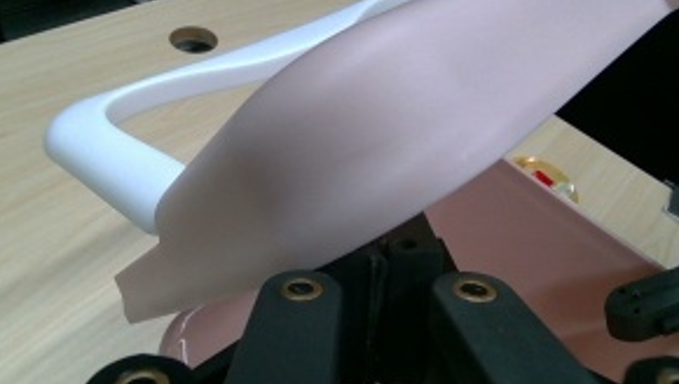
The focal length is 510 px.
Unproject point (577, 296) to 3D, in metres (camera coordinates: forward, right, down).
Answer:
(0.302, 0.137, 0.060)

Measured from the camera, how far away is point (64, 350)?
0.293m

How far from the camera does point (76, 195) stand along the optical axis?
1.198ft

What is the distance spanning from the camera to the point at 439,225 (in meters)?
0.346

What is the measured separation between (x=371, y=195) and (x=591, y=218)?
0.237 m

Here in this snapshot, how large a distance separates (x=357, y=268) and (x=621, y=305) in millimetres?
215

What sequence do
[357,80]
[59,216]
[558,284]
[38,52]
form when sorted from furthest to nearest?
[38,52] > [59,216] > [558,284] > [357,80]

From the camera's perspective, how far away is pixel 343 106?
76 mm

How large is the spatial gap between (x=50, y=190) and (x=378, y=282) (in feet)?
1.162

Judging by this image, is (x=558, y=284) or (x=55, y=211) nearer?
(x=558, y=284)

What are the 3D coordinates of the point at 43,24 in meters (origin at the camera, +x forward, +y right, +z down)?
(1.469, -0.890, -0.503)

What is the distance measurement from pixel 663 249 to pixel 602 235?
0.783ft

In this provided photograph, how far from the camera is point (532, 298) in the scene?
323 millimetres

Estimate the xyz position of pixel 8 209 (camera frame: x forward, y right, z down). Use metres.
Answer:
(0.345, -0.234, 0.012)

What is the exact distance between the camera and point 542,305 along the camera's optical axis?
32.1 centimetres

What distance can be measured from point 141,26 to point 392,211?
519 mm

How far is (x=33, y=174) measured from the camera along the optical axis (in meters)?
0.369

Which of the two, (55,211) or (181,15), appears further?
(181,15)

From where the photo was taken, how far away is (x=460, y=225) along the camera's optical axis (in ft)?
1.097

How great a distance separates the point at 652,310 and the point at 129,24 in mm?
509

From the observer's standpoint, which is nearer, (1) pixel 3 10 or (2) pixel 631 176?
(2) pixel 631 176

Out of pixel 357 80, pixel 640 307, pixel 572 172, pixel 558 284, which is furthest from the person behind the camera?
pixel 572 172

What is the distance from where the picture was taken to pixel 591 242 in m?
0.281
